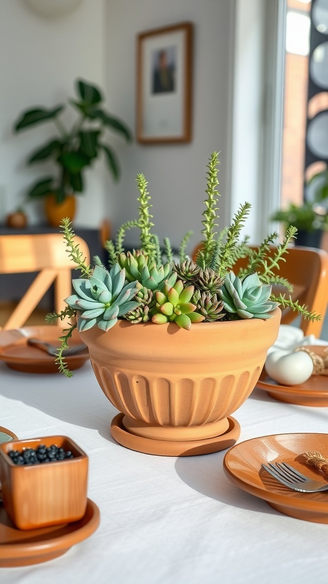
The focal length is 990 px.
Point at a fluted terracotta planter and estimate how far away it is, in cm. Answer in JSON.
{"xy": [180, 380], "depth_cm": 118.0}
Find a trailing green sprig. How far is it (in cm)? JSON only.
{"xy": [210, 207], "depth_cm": 124.5}
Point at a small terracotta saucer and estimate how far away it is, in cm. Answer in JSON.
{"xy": [174, 445], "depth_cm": 122.4}
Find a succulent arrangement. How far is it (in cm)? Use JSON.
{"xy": [177, 280], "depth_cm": 122.7}
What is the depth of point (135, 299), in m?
1.17
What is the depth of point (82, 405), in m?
1.43
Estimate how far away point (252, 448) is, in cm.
117.4
